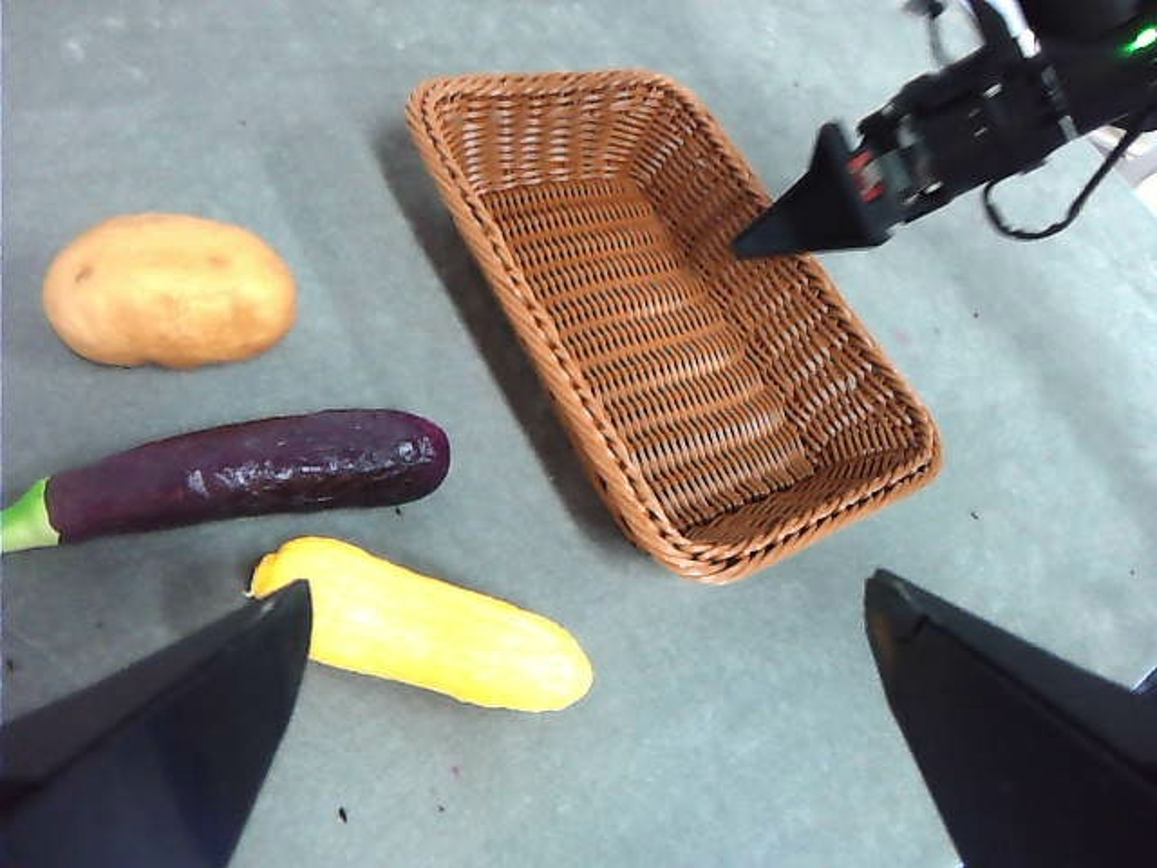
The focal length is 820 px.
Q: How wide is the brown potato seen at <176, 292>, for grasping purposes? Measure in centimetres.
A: Around 6.1 centimetres.
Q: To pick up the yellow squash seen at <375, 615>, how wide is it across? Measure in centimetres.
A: Around 3.9 centimetres.
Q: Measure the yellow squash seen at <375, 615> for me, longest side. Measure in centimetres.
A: Around 13.2 centimetres.
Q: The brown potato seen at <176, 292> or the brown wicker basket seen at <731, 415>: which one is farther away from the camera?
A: The brown wicker basket.
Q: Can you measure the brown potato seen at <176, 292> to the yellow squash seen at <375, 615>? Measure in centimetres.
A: Around 15.1 centimetres.
